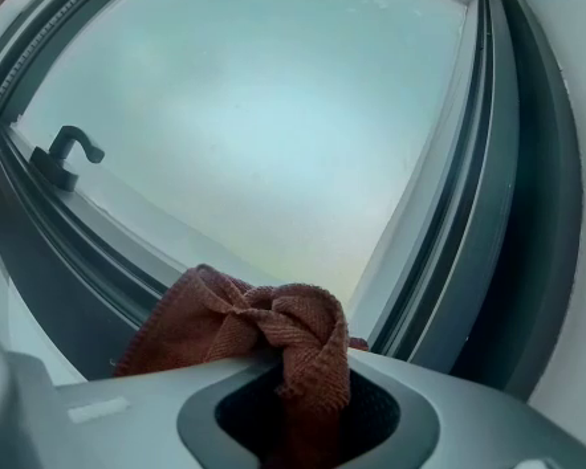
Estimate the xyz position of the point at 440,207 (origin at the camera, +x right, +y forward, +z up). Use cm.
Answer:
(10.2, 11.8, 2.1)

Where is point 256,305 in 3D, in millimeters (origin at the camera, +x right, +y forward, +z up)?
(-18, 92, -34)

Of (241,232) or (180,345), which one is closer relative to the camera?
(180,345)

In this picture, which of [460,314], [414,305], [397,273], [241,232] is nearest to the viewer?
[460,314]

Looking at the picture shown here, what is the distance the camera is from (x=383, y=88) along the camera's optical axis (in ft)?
0.612

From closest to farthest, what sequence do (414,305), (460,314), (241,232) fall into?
(460,314), (414,305), (241,232)

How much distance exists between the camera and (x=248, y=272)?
0.170m

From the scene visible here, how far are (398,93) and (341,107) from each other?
3.02 inches

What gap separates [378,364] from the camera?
0.218 feet

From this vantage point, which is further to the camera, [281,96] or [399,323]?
[281,96]

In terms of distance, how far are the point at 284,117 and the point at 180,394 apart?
214mm

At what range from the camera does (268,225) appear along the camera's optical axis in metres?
0.174

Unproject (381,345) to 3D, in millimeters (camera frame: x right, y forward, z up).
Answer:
(54, 107, -69)

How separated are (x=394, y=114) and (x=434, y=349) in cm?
22.0

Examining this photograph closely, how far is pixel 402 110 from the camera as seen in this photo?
0.603 feet

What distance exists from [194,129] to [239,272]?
14.8 cm

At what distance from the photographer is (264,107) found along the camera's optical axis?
18.4 cm

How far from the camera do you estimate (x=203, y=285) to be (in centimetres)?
10.2

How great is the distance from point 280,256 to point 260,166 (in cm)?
8.3

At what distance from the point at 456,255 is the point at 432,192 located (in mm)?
69

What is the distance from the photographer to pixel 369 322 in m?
0.131

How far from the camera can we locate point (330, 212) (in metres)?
0.175
